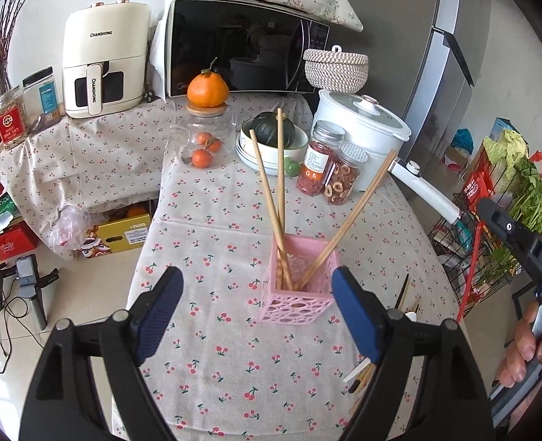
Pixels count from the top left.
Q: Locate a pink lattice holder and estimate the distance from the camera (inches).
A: [299, 284], 10 inches
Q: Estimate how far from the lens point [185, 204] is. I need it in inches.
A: About 14 inches.
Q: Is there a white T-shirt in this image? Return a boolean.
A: False
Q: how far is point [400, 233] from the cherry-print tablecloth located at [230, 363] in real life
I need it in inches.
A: About 16 inches.
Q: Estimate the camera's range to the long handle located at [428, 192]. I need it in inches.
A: About 16 inches.
